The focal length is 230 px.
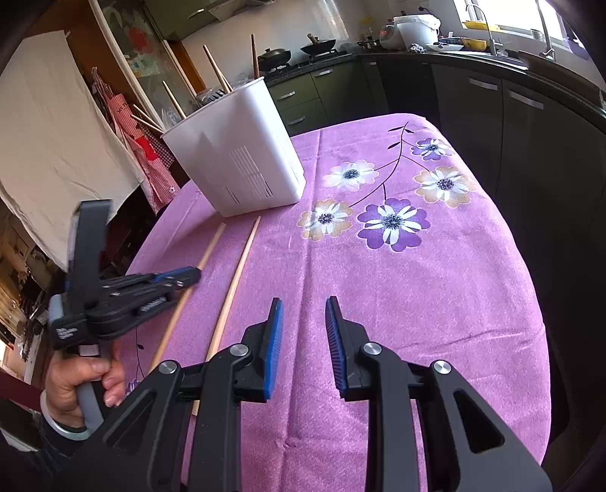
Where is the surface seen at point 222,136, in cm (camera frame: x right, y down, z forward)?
(-8.6, -12.5, 22.5)

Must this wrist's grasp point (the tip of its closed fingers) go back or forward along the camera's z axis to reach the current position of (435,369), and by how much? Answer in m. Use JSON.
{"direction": "back", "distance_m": 0.066}

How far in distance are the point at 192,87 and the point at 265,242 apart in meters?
2.017

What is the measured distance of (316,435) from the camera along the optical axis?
11.8cm

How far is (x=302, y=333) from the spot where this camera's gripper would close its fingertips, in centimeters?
5.5

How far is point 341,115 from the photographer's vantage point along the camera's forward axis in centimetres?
159.3

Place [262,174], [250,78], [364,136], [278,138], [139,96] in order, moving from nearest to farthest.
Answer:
[278,138] < [262,174] < [364,136] < [139,96] < [250,78]

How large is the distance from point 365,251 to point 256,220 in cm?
15.7

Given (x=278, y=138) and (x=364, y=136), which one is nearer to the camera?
(x=278, y=138)

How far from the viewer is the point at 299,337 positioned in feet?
0.572

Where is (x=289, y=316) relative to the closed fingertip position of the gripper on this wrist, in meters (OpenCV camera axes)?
(-0.011, 0.020, 0.062)

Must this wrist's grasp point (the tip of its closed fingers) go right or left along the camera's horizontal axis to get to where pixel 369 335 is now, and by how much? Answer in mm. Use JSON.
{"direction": "right", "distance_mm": 48}

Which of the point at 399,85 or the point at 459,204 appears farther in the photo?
the point at 399,85

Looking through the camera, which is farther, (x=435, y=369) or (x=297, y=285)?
(x=297, y=285)

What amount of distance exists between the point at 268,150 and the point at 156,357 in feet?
0.874

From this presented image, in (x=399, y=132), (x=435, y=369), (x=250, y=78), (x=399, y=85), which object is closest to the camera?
(x=435, y=369)

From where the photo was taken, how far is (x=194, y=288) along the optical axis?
0.260m

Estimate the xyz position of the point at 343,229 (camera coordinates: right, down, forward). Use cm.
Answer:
(4.3, -2.1, 23.3)

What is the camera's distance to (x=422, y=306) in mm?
152

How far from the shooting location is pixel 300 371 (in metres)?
0.155

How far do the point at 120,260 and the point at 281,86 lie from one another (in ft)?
5.894

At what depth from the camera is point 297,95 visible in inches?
57.12

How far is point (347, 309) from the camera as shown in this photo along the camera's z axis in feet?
0.575

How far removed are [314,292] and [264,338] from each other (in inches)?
4.40

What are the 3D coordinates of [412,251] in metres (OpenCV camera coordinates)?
(0.096, 0.001, 0.186)

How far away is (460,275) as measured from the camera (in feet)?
0.501

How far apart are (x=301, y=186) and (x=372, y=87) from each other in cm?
161.9
